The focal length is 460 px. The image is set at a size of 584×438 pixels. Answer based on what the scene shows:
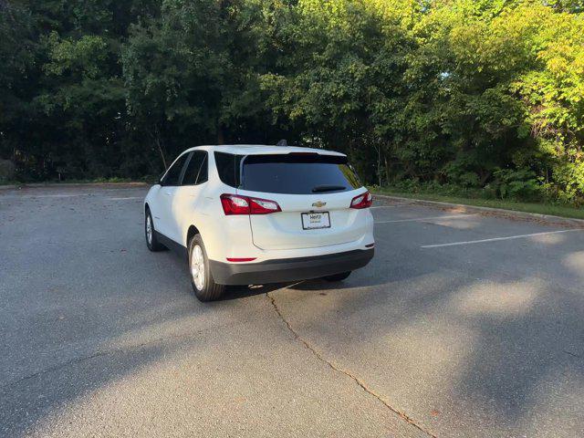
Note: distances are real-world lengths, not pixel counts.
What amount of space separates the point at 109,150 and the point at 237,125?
770 centimetres

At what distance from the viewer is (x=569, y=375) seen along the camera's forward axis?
3426 mm

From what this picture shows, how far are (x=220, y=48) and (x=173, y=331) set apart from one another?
2042cm

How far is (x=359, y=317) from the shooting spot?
4.59 meters

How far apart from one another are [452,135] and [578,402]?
15.3 m

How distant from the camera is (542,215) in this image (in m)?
11.4

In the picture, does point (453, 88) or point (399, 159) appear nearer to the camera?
point (453, 88)

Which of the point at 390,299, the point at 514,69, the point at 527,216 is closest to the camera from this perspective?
the point at 390,299

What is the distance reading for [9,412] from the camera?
2.93 metres

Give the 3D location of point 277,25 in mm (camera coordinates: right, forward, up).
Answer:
(-639, 20750, 8764)

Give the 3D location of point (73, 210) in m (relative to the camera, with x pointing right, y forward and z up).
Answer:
(-6.26, 13.14, 0.25)

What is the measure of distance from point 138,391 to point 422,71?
16.3m

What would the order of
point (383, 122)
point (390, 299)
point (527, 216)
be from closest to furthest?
point (390, 299) < point (527, 216) < point (383, 122)

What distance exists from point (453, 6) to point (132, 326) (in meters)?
19.3

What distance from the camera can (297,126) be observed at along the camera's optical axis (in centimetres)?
2531

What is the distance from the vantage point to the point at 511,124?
14469mm

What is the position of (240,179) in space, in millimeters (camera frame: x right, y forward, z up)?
(-517, 4605, 398)

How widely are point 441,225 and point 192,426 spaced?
8.66 m

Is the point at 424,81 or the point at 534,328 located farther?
the point at 424,81

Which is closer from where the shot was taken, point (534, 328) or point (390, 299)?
point (534, 328)

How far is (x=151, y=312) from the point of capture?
15.5ft

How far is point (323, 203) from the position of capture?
4.71 metres

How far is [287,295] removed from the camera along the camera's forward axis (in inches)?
207
